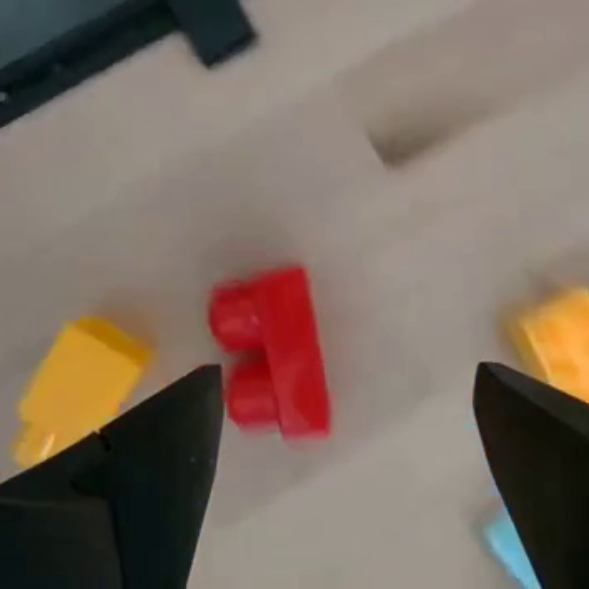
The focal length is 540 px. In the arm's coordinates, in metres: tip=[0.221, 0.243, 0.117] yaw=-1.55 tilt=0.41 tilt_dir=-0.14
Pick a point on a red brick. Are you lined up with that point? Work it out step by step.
Red brick: at (267, 350)
Where the gripper would land: (306, 354)
Error right in the image ~ -0.015 m
Error up in the image ~ 0.001 m
Image right, in the arm's axes = (cos(yaw), sin(yaw)) = (cos(-1.55), sin(-1.55)) = (0.021, -1.000)
Image up, in the arm's axes = (-sin(yaw), cos(yaw)) = (1.000, 0.021)
Move = error right * image right + error up * image up = -0.015 * (0.021, -1.000) + 0.001 * (1.000, 0.021) = (0.001, 0.015) m
Target = tip + move = (0.221, 0.243) + (0.001, 0.015) = (0.222, 0.258) m
Length of the move = sqrt(0.001**2 + 0.015**2) = 0.015 m
Lined up (within 0.02 m)? 0.015 < 0.02, so yes
